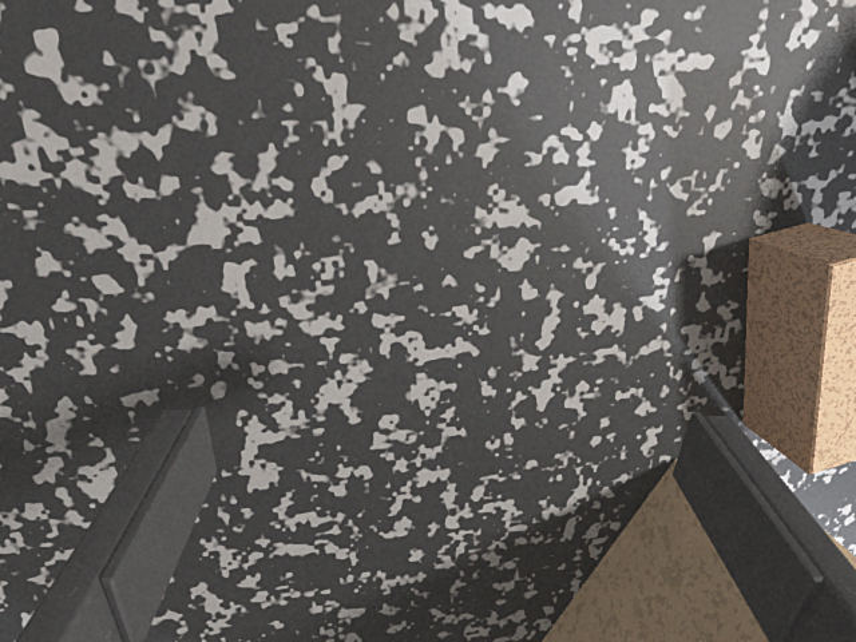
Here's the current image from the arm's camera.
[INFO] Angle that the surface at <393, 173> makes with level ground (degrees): 0 degrees
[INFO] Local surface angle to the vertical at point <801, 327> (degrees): 0 degrees
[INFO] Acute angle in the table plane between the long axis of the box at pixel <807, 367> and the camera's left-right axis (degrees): 78 degrees
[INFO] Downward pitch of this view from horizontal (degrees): 66 degrees
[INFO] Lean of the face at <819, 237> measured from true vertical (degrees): 0 degrees
